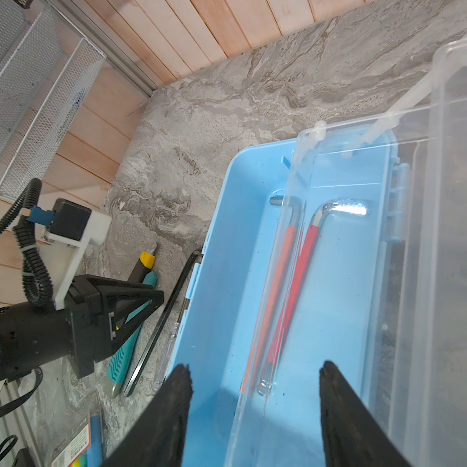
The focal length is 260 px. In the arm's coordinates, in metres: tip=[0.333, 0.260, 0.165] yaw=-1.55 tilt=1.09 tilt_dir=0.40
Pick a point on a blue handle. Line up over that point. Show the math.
Blue handle: pixel (113, 372)
Spot straight below the gripper: (356, 378)
Offset right in the picture ≈ -0.316 m
Offset up in the picture ≈ 0.011 m
Picture right, in the arm's axes = (cos(yaw), sin(yaw)) = (cos(-1.55), sin(-1.55)) = (0.021, -1.000)
Picture up, in the arm's axes = (-sin(yaw), cos(yaw)) = (1.000, 0.021)
Move = offset right × picture right + offset up × picture up = -0.316 × (0.021, -1.000) + 0.011 × (1.000, 0.021) = (0.004, 0.316) m
Target = tip + move = (0.333, 0.260) + (0.004, 0.316) = (0.337, 0.576) m
Length of the move = √(0.004² + 0.316²) = 0.316 m
Lined up before the move (within 0.02 m)? 0.316 ≥ 0.02, so no
